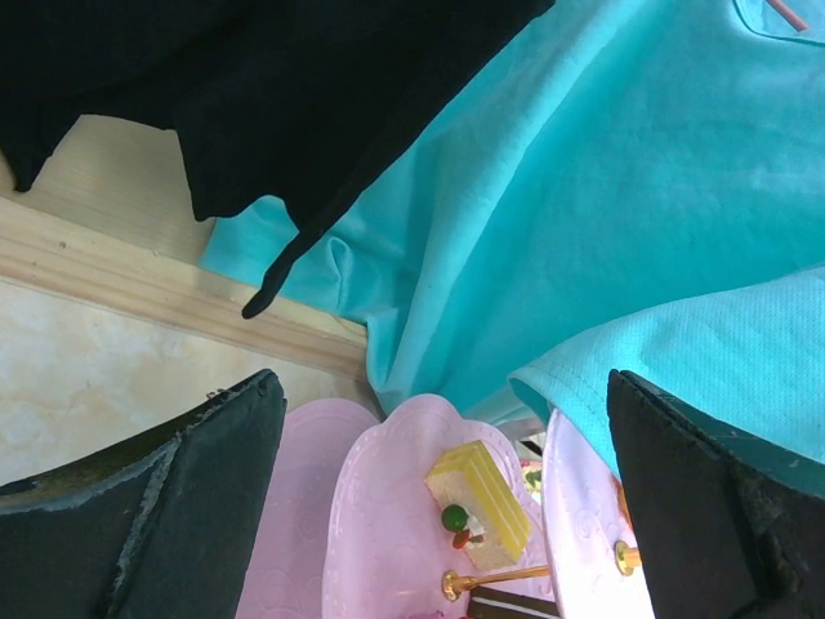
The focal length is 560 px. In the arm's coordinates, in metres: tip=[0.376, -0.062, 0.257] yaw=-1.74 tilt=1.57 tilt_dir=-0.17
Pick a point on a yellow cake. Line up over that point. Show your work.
Yellow cake: at (467, 482)
Going straight down, the gripper lands at: (128, 568)
Offset right in the image ≈ 0.123 m
Offset up in the image ≈ 0.042 m
Image right, in the arm's axes = (cos(yaw), sin(yaw)) = (cos(-1.74), sin(-1.74)) = (-0.168, -0.986)
Image up, in the arm's axes = (-sin(yaw), cos(yaw)) = (0.986, -0.168)
Move = offset right × image right + offset up × image up = 0.123 × (-0.168, -0.986) + 0.042 × (0.986, -0.168) = (0.021, -0.128) m
Target = tip + move = (0.376, -0.062) + (0.021, -0.128) = (0.397, -0.190) m
Distance to move = √(0.021² + (-0.128)²) = 0.130 m
Lined up to begin with (within 0.02 m)? 0.130 ≥ 0.02, so no
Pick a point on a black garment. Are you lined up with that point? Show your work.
Black garment: at (299, 87)
Going straight down, the gripper lands at: (128, 568)
Offset right in the image ≈ -0.046 m (measured in the arm's xy plane; from this camera angle, the point appears right of the landing spot)
Offset up in the image ≈ 0.168 m
Image right, in the arm's axes = (cos(yaw), sin(yaw)) = (cos(-1.74), sin(-1.74)) = (-0.168, -0.986)
Image up, in the arm's axes = (-sin(yaw), cos(yaw)) = (0.986, -0.168)
Move = offset right × image right + offset up × image up = -0.046 × (-0.168, -0.986) + 0.168 × (0.986, -0.168) = (0.173, 0.017) m
Target = tip + move = (0.376, -0.062) + (0.173, 0.017) = (0.549, -0.045) m
Distance to move = √(0.173² + 0.017²) = 0.174 m
Lined up (within 0.02 m)? 0.174 ≥ 0.02, so no
